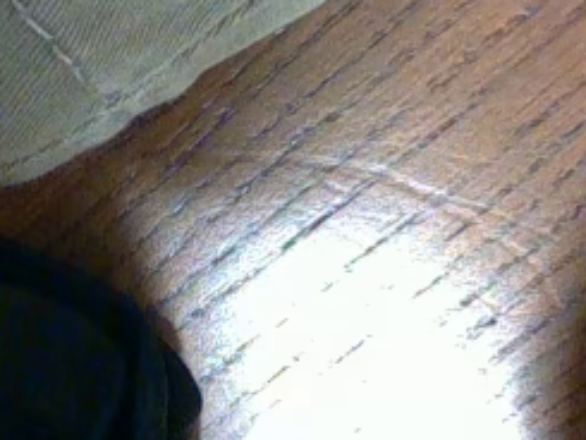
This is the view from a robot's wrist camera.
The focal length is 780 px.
- the surface at [13, 374] depth from viewpoint: 8.0 centimetres.
- further back: the surface at [96, 94] or the surface at [584, 94]: The surface at [584, 94].
- the surface at [108, 106] camera depth: 6.1 centimetres.
- Euclidean distance the surface at [108, 106] to the surface at [374, 345]: 4.5 centimetres.
- estimated depth of the surface at [144, 304]: 8.4 centimetres.
